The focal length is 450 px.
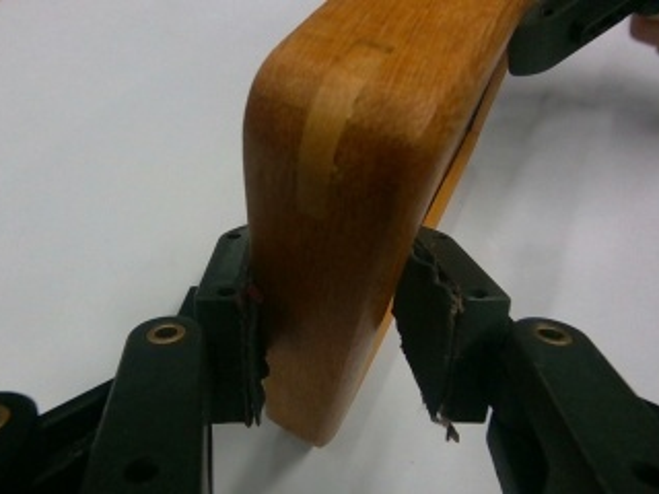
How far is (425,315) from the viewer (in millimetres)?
87

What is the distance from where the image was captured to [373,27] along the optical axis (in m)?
0.062

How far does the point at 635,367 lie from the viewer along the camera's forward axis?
17.7cm

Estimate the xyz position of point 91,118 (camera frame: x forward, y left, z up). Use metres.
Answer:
(0.230, 0.128, 0.069)

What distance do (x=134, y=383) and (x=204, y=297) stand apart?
0.066ft

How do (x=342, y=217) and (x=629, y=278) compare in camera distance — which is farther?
(x=629, y=278)

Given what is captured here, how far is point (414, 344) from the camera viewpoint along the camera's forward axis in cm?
9.1

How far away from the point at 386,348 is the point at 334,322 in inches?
3.83

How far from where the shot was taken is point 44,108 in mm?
231

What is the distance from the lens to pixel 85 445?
0.198 feet

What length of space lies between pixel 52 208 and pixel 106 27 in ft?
0.534

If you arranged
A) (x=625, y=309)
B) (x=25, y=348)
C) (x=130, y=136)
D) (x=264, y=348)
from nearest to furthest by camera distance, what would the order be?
(x=264, y=348)
(x=25, y=348)
(x=625, y=309)
(x=130, y=136)

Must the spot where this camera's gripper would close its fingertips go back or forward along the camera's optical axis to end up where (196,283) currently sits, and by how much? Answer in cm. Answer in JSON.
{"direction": "forward", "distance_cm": 6.3}

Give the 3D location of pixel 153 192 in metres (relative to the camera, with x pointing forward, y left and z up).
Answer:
(0.203, 0.083, 0.026)

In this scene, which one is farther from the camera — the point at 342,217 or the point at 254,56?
the point at 254,56

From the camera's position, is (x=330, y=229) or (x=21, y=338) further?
(x=21, y=338)

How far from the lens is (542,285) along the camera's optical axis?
19.6 centimetres

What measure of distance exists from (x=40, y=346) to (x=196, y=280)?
0.200 ft

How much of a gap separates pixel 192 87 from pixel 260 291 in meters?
0.211

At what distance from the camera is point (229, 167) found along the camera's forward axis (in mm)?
218

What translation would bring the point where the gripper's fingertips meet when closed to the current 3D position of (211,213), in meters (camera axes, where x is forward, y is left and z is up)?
(0.085, 0.054, 0.023)

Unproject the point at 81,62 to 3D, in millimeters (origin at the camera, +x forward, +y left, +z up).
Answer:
(259, 151, 113)

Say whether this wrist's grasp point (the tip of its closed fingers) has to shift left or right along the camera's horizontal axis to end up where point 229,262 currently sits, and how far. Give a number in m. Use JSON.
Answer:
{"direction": "left", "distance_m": 0.019}

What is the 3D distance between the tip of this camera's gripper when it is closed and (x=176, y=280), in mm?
88

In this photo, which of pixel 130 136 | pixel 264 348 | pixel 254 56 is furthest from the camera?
pixel 254 56

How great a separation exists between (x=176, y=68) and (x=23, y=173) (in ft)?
0.362

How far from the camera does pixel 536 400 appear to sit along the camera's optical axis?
63 millimetres
